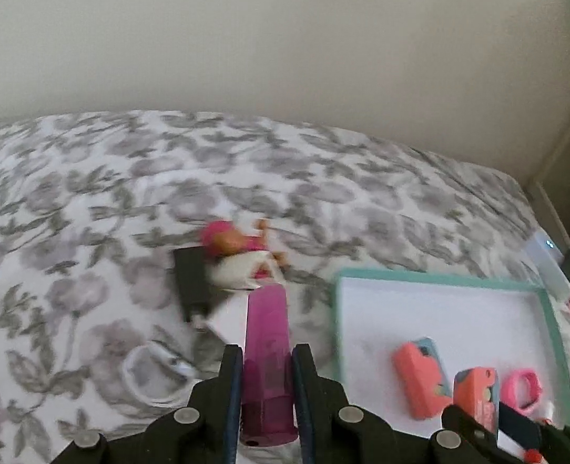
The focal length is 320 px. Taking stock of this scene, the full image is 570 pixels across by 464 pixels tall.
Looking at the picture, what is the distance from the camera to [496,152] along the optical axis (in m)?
0.517

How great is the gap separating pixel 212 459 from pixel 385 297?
0.261 metres

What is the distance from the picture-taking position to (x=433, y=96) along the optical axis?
46.2cm

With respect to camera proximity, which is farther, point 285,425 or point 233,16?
point 233,16

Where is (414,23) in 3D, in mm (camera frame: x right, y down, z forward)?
(195, -315, 382)

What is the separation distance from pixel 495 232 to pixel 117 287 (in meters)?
0.473

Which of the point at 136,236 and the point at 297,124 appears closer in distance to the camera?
the point at 136,236

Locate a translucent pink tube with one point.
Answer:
(266, 347)

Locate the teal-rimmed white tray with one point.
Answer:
[444,278]

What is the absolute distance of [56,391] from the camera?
0.632 feet

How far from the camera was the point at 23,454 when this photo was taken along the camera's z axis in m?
0.148

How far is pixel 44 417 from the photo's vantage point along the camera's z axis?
17.5 centimetres

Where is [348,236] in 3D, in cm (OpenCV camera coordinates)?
(6.8, 0.4, 34.0)

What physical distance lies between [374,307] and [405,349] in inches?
2.13

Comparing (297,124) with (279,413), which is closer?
(279,413)

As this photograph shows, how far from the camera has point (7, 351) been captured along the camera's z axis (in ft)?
0.658

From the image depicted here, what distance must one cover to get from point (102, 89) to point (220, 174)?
299 millimetres

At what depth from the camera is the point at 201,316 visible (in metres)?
0.237

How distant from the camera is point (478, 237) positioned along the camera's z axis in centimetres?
37.8
